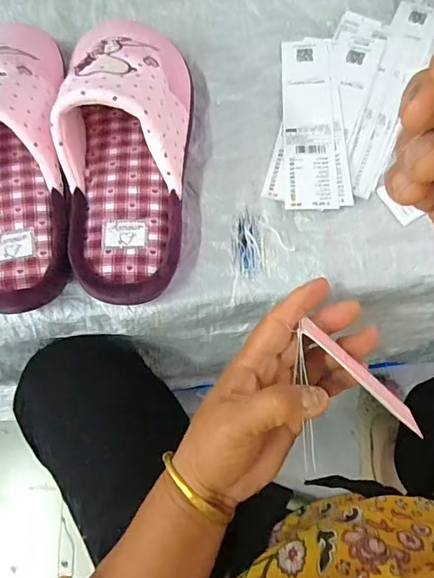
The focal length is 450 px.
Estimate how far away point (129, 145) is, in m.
0.319
